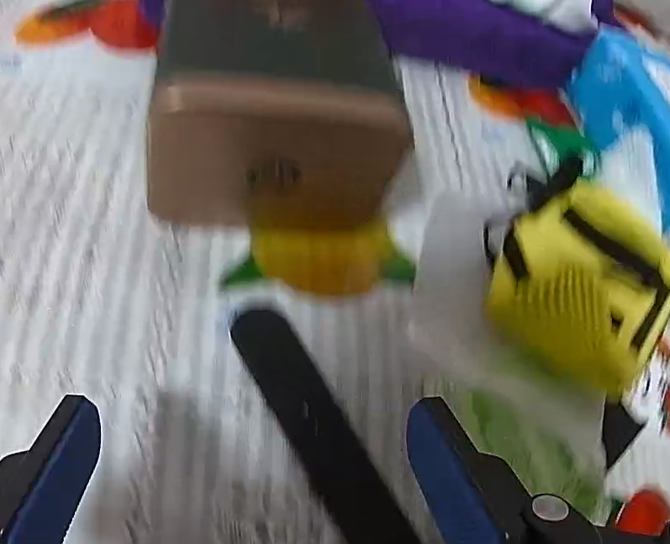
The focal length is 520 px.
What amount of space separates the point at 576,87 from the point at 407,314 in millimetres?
211

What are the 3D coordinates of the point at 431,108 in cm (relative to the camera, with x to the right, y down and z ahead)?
(5.2, -8.4, 25.5)

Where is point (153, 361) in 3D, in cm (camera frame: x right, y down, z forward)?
(-5.6, 2.8, 15.3)

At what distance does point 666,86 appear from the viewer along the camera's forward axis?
245mm

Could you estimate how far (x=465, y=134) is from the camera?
25.2 cm

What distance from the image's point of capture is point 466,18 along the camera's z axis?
0.249 m

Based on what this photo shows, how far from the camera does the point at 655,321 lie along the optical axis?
0.169 metres

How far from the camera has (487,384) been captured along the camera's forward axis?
14.9 centimetres

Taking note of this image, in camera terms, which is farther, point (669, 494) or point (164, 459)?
point (669, 494)

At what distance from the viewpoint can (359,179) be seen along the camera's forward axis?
0.553ft

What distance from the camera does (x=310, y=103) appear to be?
5.55 inches

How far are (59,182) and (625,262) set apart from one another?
234mm

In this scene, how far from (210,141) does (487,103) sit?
0.185 m

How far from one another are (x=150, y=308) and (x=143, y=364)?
19 mm

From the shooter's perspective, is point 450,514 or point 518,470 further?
point 518,470

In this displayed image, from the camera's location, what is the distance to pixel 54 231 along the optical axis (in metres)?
0.163

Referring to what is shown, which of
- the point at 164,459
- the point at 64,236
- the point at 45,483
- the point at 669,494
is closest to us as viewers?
the point at 45,483

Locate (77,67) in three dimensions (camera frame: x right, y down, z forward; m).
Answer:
(-0.116, -0.096, 0.204)

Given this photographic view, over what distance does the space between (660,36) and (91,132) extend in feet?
2.024

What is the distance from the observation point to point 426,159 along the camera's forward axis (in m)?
0.235

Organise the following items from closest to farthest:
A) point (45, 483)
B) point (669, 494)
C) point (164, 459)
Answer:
point (45, 483) < point (164, 459) < point (669, 494)

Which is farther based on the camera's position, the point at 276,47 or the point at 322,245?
the point at 322,245

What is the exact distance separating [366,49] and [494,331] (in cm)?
10.2
